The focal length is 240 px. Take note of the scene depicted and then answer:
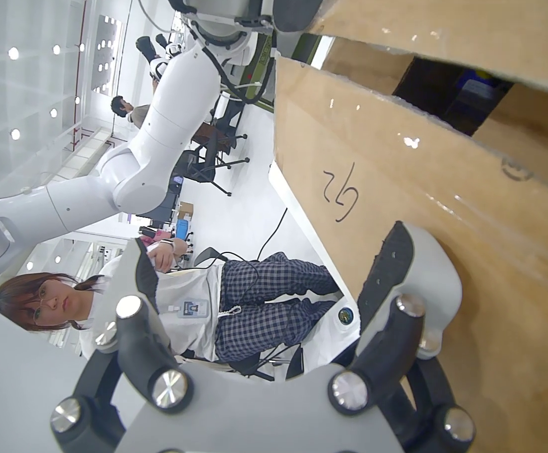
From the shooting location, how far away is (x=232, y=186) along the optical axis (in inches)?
110.51

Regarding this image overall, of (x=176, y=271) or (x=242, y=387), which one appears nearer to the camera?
(x=242, y=387)

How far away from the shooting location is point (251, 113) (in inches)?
106.15

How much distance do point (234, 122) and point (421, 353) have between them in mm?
3272

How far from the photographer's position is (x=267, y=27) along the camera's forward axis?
19.8 centimetres

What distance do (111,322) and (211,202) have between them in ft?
11.563

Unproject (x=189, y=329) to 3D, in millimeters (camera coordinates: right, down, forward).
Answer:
(-324, 387, 893)

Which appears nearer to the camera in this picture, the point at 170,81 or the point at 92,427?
the point at 92,427

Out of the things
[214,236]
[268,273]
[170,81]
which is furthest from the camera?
[214,236]

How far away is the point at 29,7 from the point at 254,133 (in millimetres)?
4814

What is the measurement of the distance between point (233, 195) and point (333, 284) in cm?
197.6

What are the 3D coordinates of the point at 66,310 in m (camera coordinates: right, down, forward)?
(-0.670, 0.271, 0.725)

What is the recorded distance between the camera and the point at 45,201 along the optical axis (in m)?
0.359

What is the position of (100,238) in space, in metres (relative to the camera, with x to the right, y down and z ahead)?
(-4.179, 0.288, 5.548)

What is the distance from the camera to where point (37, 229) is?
362mm

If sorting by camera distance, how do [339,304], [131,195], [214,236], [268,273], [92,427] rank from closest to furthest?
[92,427] → [131,195] → [339,304] → [268,273] → [214,236]

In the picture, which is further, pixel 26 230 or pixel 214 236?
pixel 214 236

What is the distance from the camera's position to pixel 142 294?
0.082 meters

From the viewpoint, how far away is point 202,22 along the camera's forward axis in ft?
0.728

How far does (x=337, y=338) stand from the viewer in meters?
0.677

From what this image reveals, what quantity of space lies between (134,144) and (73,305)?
0.694 m

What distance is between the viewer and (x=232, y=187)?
2801mm

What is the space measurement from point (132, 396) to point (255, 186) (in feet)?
6.756
